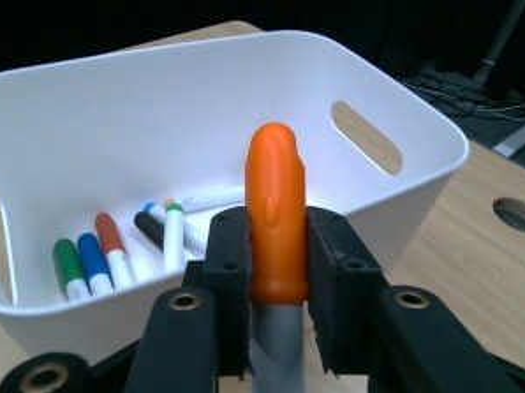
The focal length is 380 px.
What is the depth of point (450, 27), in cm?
193.3
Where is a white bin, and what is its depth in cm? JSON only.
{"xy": [108, 133], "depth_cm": 28.7}
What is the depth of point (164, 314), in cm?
6.4
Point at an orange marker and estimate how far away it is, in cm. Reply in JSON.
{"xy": [273, 168], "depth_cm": 10.3}
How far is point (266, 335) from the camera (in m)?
0.093
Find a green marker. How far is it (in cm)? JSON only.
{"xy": [67, 259], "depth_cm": 29.1}
